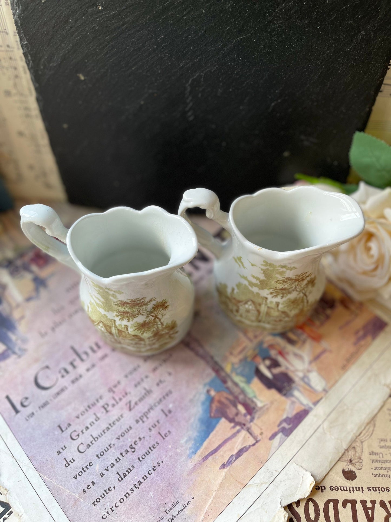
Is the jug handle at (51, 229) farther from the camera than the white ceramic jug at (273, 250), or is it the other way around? the white ceramic jug
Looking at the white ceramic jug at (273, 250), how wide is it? 4.4 inches
